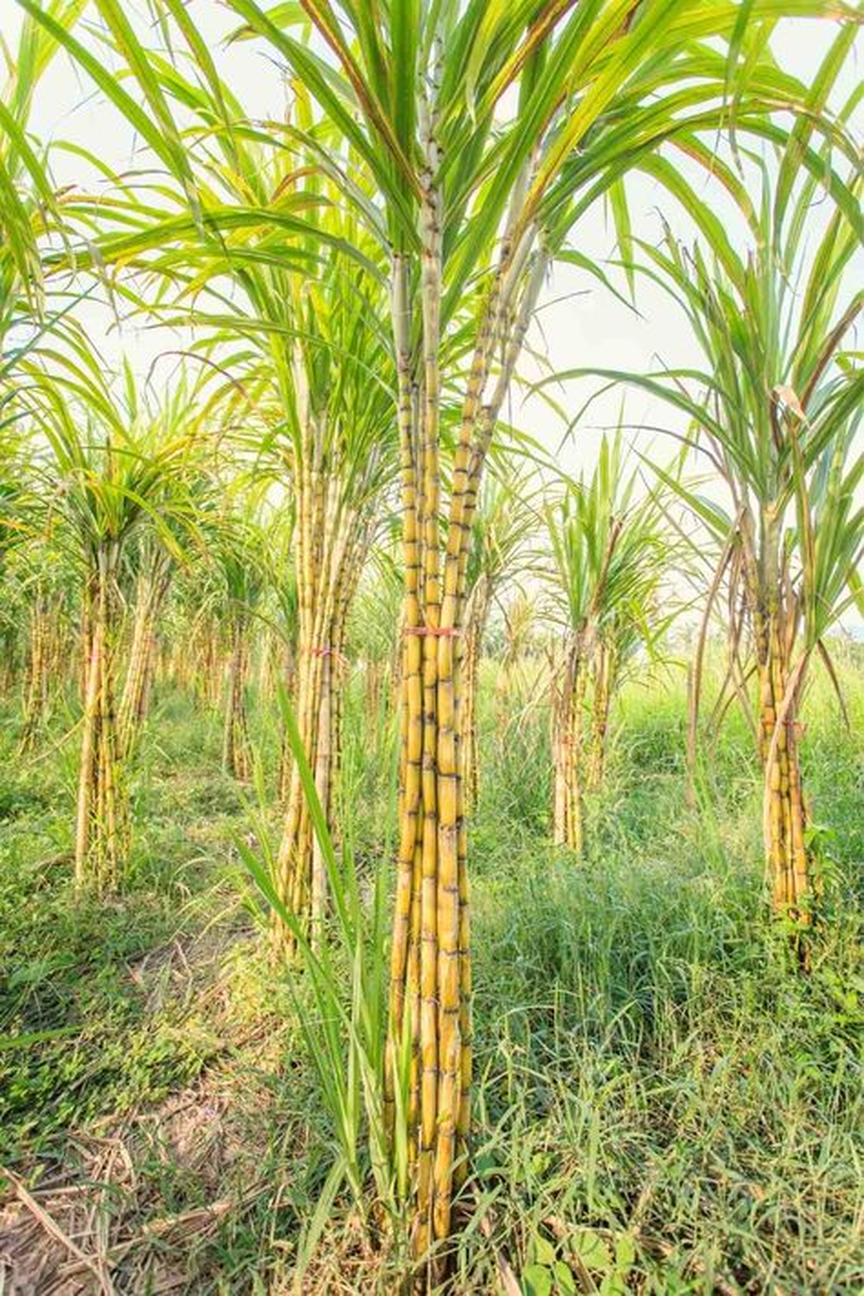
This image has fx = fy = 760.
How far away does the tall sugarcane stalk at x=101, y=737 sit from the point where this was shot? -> 3.58 m
